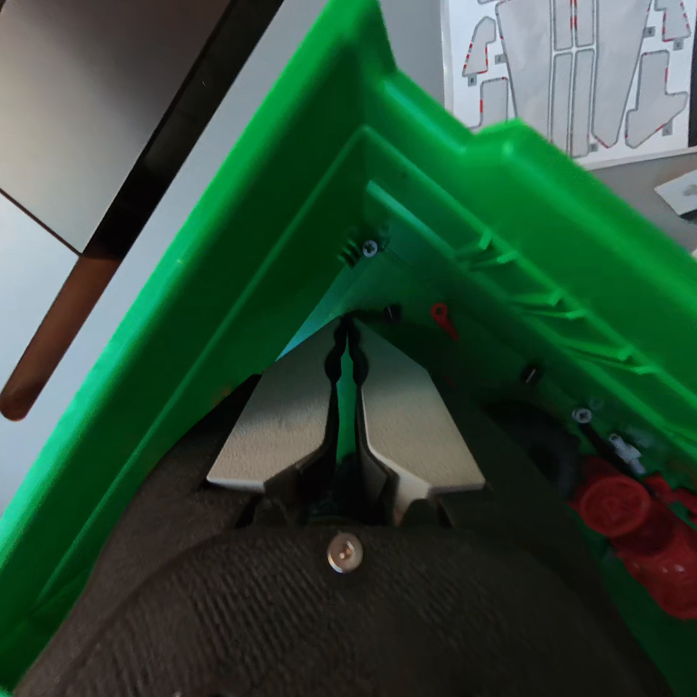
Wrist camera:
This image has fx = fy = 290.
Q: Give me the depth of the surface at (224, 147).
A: About 146 millimeters.
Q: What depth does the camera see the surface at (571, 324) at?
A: About 82 millimeters.
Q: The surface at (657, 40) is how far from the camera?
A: About 124 millimeters.
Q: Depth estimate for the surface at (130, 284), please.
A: About 163 millimeters.
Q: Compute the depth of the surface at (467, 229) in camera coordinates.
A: About 76 millimeters.
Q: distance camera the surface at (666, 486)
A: About 149 millimeters.
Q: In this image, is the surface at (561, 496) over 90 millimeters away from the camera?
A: Yes.
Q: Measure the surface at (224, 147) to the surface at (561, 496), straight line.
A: About 231 millimeters.
